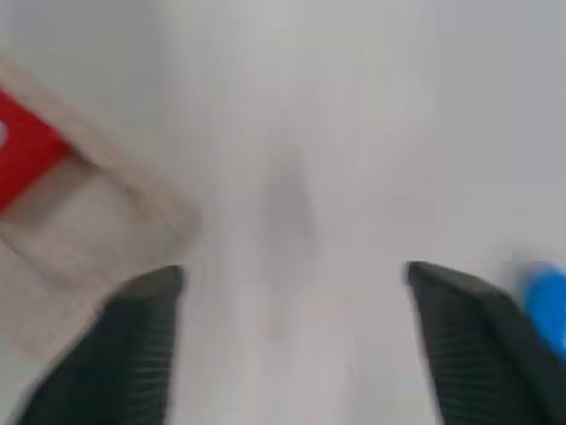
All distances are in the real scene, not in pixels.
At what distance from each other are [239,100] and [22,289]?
0.092 metres

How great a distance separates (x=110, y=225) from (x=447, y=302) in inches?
3.93

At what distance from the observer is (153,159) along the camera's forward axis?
0.497 ft

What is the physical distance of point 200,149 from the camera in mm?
156

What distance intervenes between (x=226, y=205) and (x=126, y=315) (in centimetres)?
8.1

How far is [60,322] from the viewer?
0.414 feet

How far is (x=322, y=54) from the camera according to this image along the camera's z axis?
18.2 centimetres

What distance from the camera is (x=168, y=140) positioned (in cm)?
15.6

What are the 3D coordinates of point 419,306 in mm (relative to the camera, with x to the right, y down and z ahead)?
(29, 20, 101)

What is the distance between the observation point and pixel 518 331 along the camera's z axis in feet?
0.221

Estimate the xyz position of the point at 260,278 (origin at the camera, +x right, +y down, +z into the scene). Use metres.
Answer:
(-0.007, 0.020, 0.143)

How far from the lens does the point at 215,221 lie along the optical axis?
0.148m

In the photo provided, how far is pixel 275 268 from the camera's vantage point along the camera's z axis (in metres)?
0.145

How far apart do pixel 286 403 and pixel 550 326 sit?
80mm

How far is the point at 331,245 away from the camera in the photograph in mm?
151

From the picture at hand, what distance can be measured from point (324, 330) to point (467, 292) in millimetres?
69

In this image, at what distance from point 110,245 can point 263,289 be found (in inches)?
1.85

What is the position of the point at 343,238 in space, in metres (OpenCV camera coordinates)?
(0.019, 0.008, 0.153)
